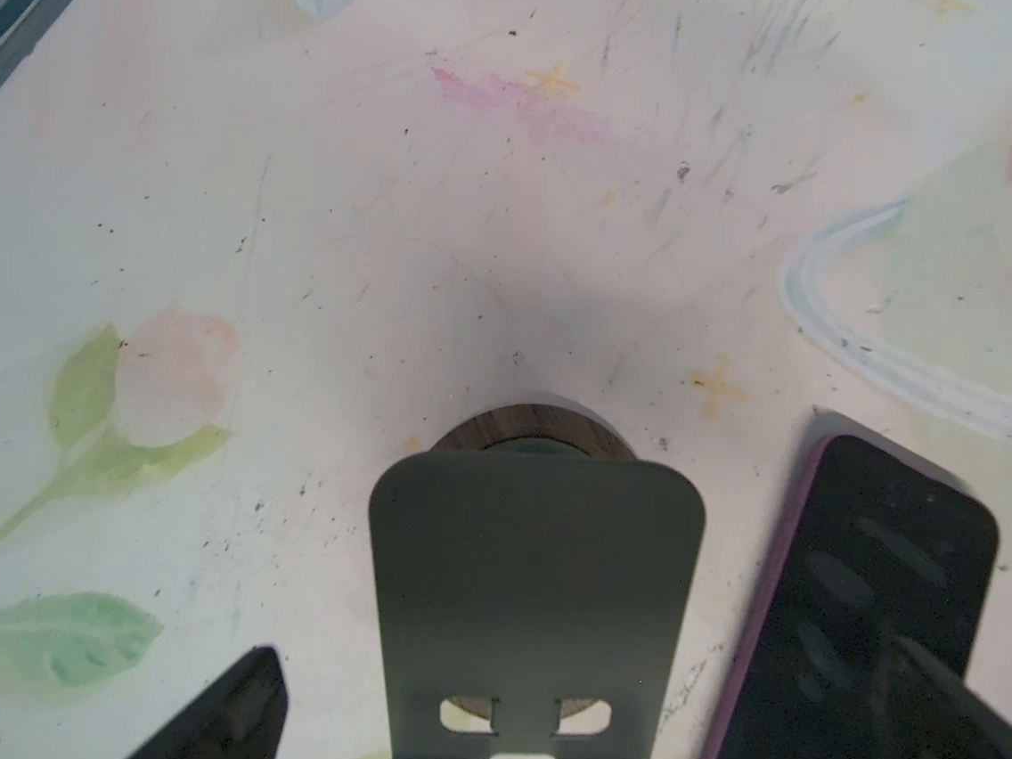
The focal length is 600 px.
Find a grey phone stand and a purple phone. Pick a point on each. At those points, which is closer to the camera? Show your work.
Grey phone stand: at (530, 553), depth ≈ 12.3 cm
Purple phone: at (880, 557), depth ≈ 21.1 cm
Compare the depths: 12.3 < 21.1
Closer to the camera: grey phone stand
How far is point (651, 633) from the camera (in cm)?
13.6
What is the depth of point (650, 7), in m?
0.272
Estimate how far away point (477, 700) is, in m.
0.148
